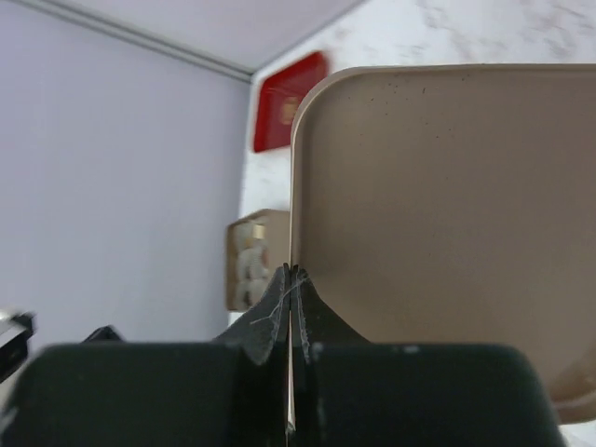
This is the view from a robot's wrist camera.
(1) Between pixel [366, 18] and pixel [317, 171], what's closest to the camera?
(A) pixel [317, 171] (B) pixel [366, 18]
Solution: A
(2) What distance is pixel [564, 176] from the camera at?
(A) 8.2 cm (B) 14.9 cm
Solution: B
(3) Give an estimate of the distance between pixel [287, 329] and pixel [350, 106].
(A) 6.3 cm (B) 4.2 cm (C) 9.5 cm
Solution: C
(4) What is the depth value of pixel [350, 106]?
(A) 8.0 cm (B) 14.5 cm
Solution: B
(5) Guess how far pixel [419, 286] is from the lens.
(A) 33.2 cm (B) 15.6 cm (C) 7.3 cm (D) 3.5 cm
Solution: B
